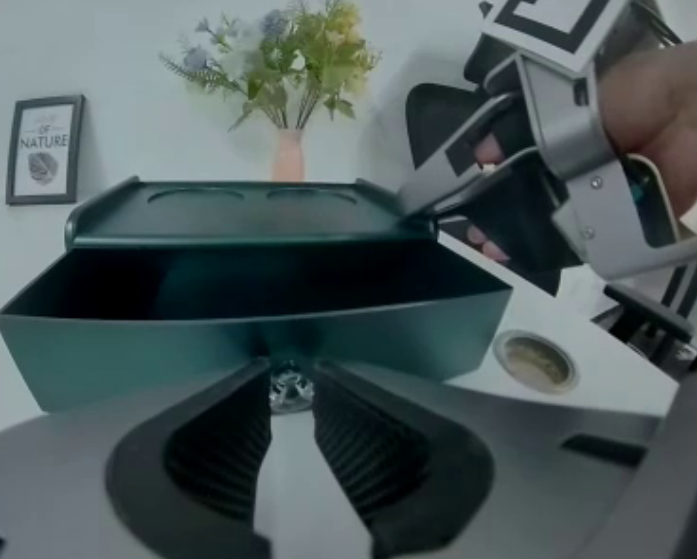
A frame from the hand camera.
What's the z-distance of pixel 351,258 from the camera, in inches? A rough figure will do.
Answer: 7 inches from the camera.
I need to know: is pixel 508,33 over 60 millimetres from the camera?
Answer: yes
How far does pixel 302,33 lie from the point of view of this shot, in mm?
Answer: It's roughly 260 millimetres from the lens.
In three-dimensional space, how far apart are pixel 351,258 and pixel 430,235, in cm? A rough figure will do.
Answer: Close to 6 centimetres.
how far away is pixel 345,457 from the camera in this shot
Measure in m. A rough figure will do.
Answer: That's 0.10 metres.
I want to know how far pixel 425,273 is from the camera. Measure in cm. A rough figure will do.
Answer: Looks like 20 centimetres.
